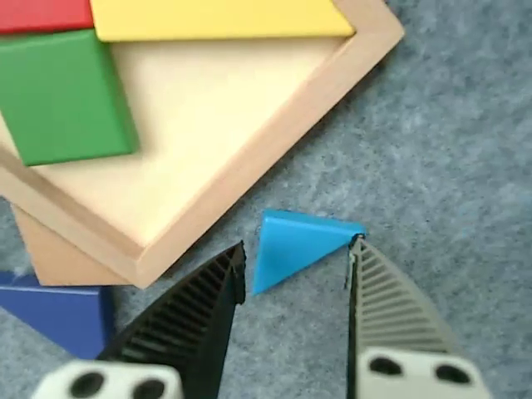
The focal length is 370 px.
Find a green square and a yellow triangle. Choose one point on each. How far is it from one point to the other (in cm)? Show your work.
Green square: pixel (62, 96), depth ≈ 10.7 cm
Yellow triangle: pixel (216, 16), depth ≈ 9.7 cm
Offset in the image plane ≈ 4.8 cm
Depth offset = 10.7 - 9.7 = 1.0 cm
Total distance = √(offset in the image plane² + depth offset²) = √(4.8² + 1.0²) = 4.9 cm
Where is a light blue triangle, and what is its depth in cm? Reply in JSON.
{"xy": [287, 240], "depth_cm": 12.7}
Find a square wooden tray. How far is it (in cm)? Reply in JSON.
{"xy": [275, 137], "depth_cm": 11.3}
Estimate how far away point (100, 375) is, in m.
0.072
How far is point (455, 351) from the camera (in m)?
0.077
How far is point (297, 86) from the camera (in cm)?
11.2
